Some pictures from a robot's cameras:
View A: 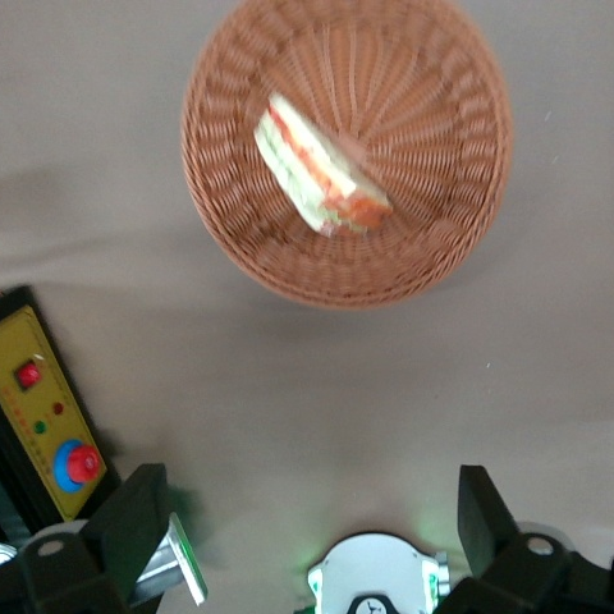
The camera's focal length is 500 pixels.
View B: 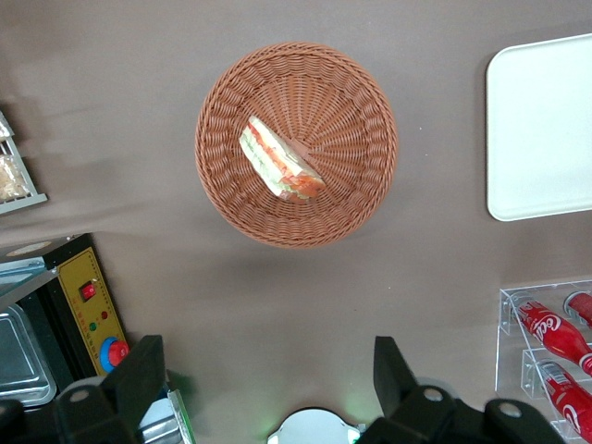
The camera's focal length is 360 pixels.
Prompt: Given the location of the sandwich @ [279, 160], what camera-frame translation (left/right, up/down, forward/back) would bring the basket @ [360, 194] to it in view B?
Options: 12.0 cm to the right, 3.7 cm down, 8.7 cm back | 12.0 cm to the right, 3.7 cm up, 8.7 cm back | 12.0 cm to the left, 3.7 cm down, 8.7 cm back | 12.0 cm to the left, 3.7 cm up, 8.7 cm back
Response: 12.0 cm to the left, 3.7 cm up, 8.7 cm back

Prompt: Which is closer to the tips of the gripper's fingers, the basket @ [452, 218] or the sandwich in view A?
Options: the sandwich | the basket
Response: the sandwich

